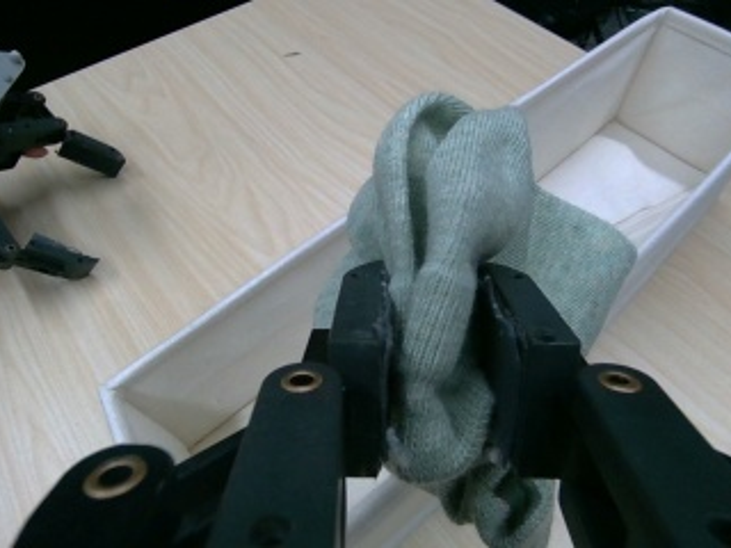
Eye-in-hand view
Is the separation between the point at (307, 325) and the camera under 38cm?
Yep
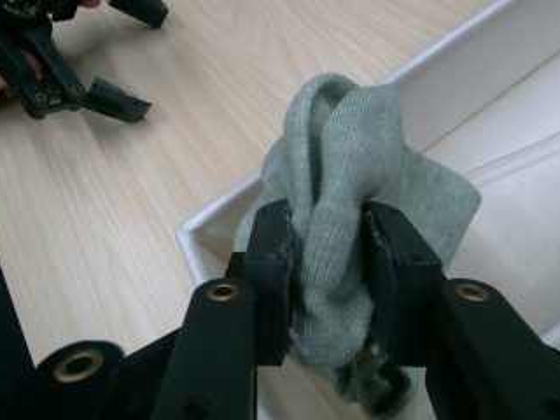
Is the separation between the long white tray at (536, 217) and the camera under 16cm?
Nope
